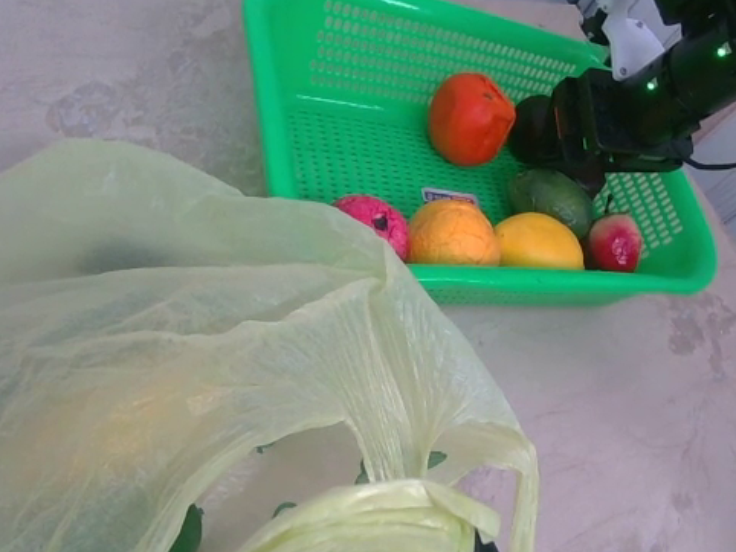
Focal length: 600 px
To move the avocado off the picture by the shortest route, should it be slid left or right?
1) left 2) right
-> 2) right
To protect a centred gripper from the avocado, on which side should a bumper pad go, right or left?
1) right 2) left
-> 1) right
